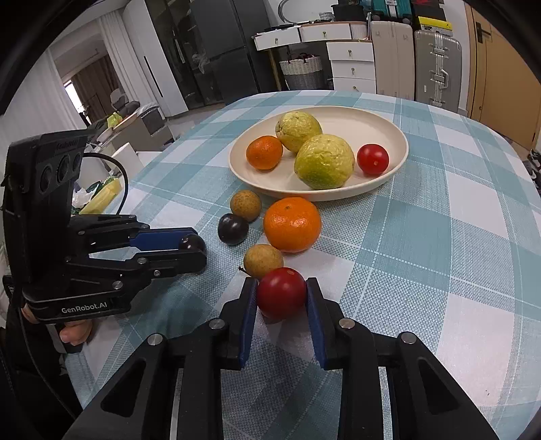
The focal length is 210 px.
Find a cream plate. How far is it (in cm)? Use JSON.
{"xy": [361, 127], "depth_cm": 23.2}
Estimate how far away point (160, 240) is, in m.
0.152
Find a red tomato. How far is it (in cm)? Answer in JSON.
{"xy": [282, 289], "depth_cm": 10.7}
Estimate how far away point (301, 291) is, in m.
0.109
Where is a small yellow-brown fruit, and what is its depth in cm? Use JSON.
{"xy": [245, 203], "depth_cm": 16.2}
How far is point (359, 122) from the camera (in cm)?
23.4
